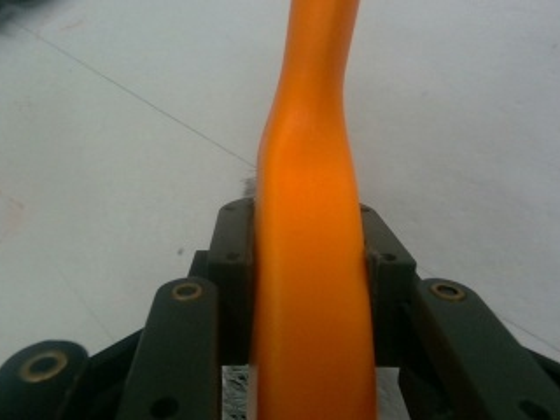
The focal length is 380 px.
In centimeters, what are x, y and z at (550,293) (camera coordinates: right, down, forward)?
(8.0, 2.5, 11.6)

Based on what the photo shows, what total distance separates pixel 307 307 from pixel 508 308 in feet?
0.251

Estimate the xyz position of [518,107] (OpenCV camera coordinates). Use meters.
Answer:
(0.086, -0.037, 0.141)

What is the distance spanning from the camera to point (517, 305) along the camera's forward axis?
4.60 inches

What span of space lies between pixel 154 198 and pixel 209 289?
0.374ft

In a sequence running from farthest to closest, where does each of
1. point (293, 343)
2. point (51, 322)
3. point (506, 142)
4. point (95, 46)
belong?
1. point (95, 46)
2. point (51, 322)
3. point (506, 142)
4. point (293, 343)

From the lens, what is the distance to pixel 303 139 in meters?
0.094

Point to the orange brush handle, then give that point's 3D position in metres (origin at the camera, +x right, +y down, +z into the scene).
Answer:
(310, 289), at (0.006, 0.016, 0.077)

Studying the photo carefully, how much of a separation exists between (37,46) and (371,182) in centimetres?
26.0

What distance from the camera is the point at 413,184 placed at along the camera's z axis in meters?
0.141

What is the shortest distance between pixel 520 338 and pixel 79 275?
0.563 ft

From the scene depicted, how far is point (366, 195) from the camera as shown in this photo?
0.144 meters

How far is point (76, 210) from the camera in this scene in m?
0.186

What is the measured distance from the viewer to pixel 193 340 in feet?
0.190

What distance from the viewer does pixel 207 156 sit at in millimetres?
175

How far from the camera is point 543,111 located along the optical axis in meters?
0.137

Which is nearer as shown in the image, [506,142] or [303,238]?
[303,238]

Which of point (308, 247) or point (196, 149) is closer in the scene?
point (308, 247)
